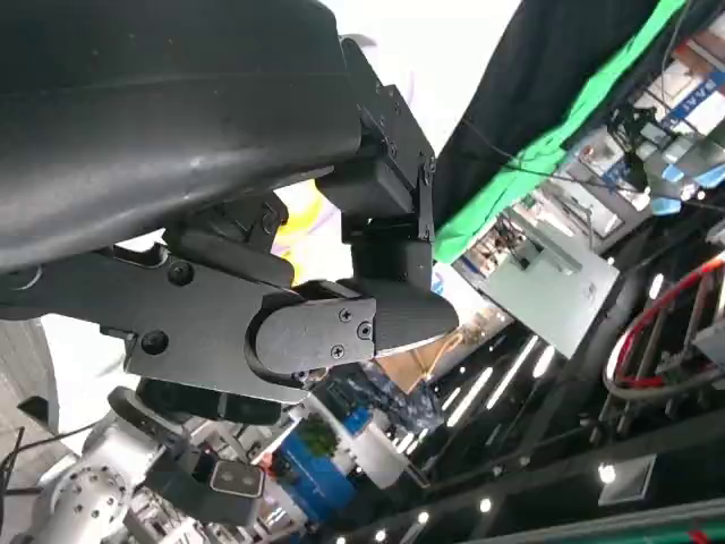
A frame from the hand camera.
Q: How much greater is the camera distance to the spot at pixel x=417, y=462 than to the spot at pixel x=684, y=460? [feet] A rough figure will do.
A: 11 feet
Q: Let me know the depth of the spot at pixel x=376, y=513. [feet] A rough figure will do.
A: 20 feet
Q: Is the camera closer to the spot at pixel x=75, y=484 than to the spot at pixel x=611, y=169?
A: yes
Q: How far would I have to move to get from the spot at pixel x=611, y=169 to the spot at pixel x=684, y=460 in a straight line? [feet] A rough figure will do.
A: 12 feet
